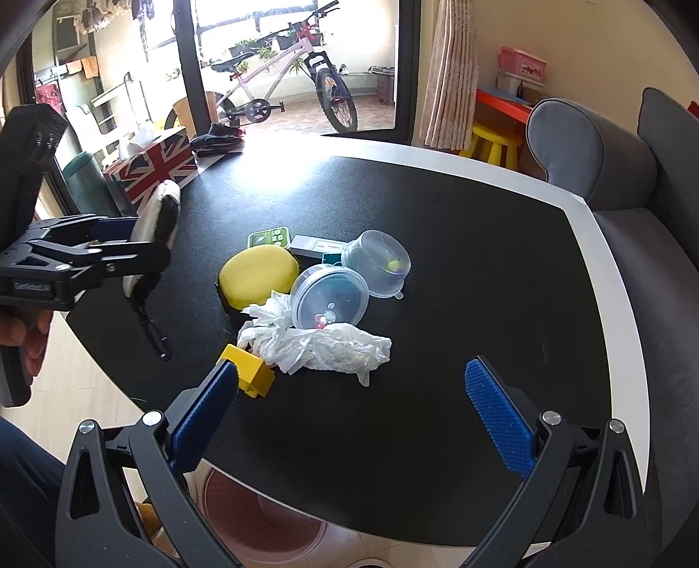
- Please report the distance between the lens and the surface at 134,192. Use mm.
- 333 mm
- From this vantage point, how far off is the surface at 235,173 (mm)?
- 411 mm
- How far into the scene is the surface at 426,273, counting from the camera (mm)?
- 253 mm
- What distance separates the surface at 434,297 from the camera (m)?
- 0.234 m
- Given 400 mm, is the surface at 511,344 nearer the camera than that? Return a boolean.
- true
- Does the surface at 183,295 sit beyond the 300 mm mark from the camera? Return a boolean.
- false
